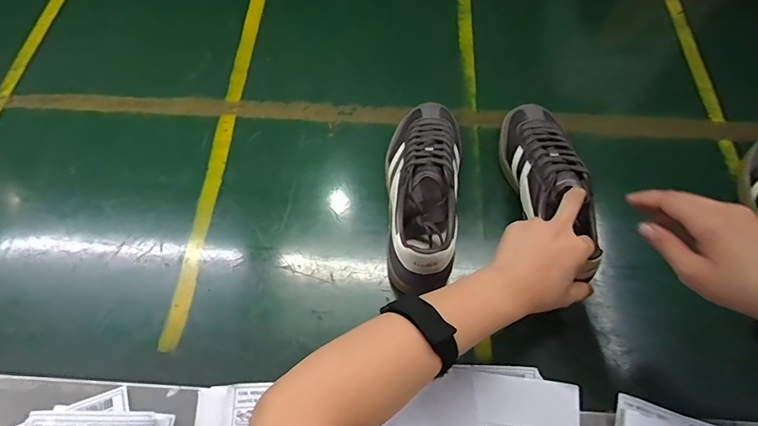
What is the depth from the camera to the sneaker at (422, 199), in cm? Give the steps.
Opposite edges: (422, 103), (422, 293)
True size across the line of sight ~ 22.8 cm
Size in the image = 293 - 103 = 190 px
Focal length ~ 450 px
Depth = focal length * true size / size in the image = 450 * 22.8 / 190 = 54.0 cm
